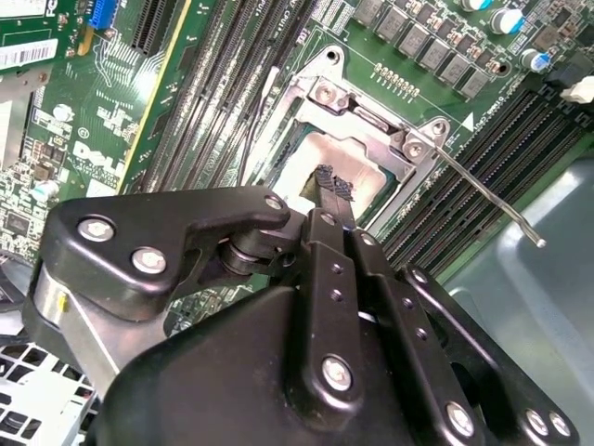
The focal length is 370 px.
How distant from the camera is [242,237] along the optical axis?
106 millimetres

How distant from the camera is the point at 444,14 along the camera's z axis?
0.454ft

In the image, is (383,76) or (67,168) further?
(67,168)

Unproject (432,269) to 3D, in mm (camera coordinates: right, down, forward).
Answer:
(74, 26, 200)

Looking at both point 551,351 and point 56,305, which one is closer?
point 56,305

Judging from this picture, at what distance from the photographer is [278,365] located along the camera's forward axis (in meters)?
0.07

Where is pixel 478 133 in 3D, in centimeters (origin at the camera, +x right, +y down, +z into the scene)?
(8.1, -3.9, 16.2)

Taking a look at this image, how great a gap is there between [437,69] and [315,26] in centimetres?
5.2

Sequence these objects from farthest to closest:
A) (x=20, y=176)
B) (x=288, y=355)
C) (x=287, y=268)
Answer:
(x=20, y=176), (x=287, y=268), (x=288, y=355)

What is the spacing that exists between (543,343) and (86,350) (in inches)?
6.20

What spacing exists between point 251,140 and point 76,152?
0.09 meters

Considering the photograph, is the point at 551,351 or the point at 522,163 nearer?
the point at 551,351

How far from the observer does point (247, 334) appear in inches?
2.77

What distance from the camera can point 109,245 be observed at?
0.226 feet

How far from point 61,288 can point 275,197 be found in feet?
0.21

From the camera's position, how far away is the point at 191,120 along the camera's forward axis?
0.16m

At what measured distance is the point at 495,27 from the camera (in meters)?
0.14

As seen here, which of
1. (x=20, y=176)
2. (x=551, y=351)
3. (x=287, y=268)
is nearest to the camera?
(x=287, y=268)

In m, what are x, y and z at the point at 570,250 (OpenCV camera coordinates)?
(0.115, 0.012, 0.153)

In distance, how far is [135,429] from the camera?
47 millimetres

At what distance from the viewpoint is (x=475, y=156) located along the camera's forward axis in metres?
0.16

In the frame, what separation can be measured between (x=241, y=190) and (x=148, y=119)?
0.05 metres

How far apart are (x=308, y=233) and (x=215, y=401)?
0.06 metres
